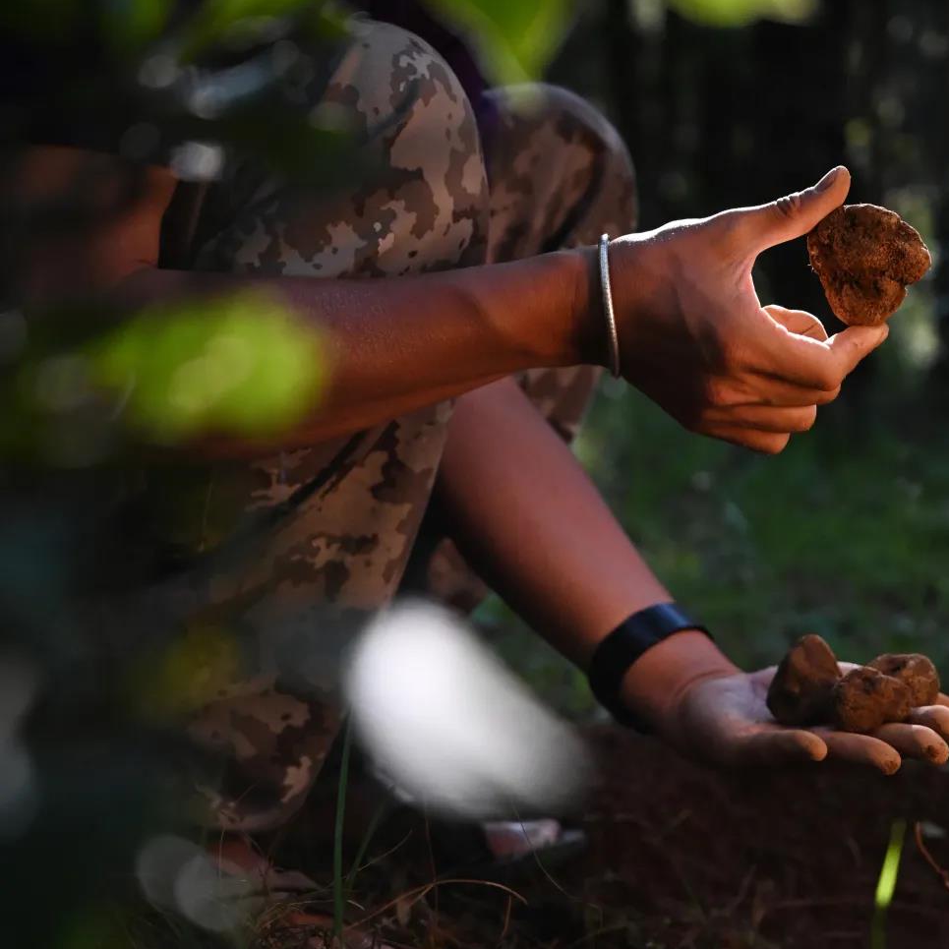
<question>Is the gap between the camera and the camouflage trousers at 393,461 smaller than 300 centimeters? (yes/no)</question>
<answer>yes</answer>
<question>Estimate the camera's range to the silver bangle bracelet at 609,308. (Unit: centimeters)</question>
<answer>Measured from the camera, the silver bangle bracelet at 609,308 is 104.2 centimeters away.</answer>
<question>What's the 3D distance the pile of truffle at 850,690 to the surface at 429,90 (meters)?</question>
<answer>The distance of the pile of truffle at 850,690 from the surface at 429,90 is about 0.369 meters.</answer>
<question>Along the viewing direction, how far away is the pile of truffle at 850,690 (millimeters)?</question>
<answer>In this image, the depth of the pile of truffle at 850,690 is roughly 1135 millimeters.</answer>
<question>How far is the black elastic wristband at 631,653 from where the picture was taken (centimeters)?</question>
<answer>Along the camera's viewing axis, the black elastic wristband at 631,653 is 123.4 centimeters out.</answer>
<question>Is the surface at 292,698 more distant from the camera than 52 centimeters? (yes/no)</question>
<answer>yes</answer>
